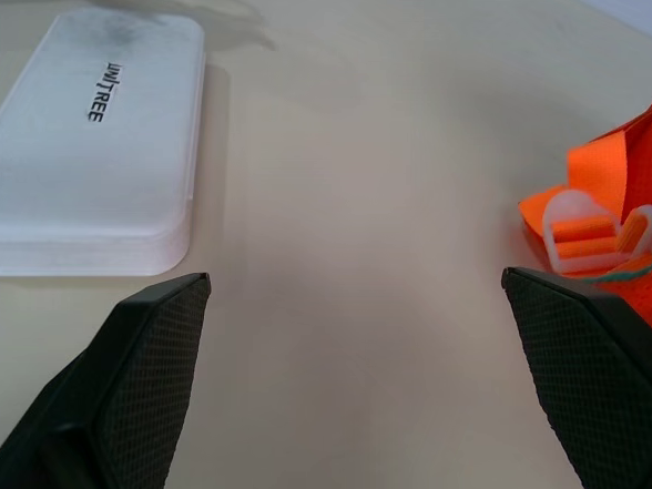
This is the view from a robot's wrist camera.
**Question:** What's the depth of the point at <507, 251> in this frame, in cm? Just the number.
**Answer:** 21.4

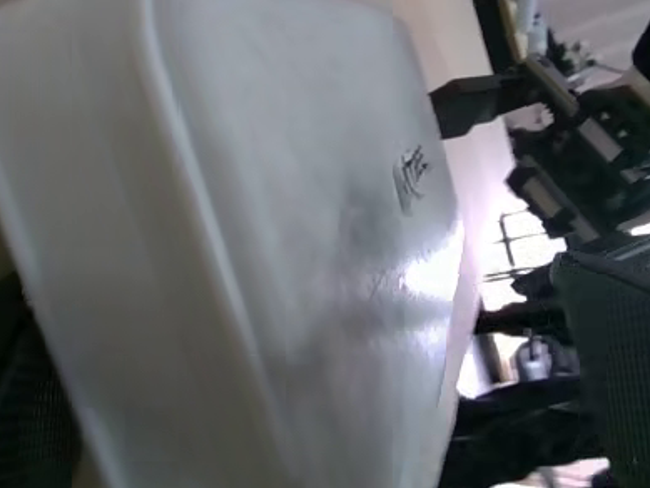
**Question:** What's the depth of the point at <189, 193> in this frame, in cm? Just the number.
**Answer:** 6.0

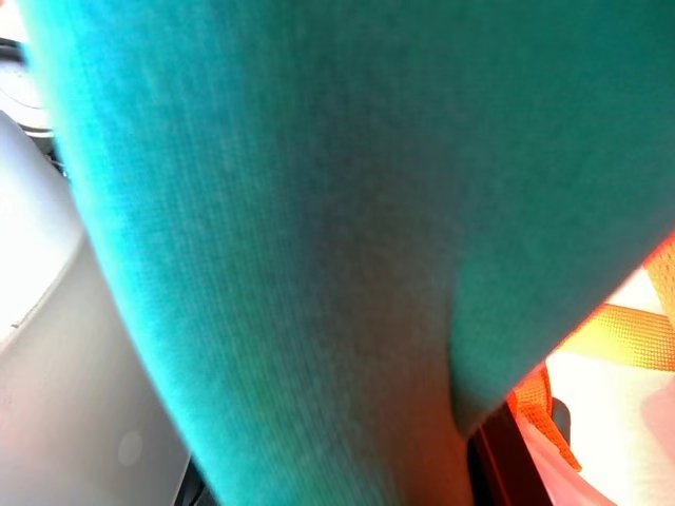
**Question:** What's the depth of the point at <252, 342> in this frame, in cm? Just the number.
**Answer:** 5.3

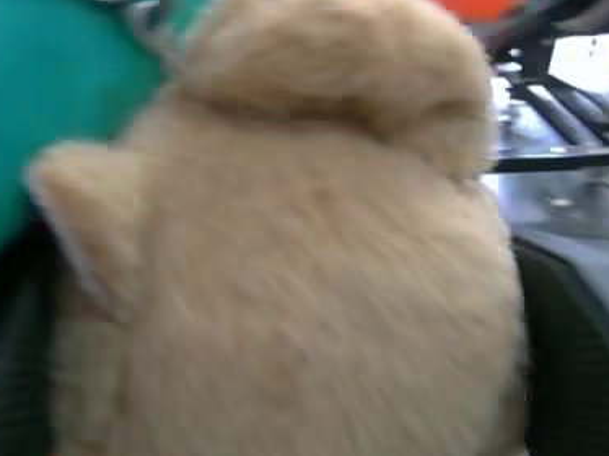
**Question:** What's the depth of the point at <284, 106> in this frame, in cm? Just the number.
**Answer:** 7.7

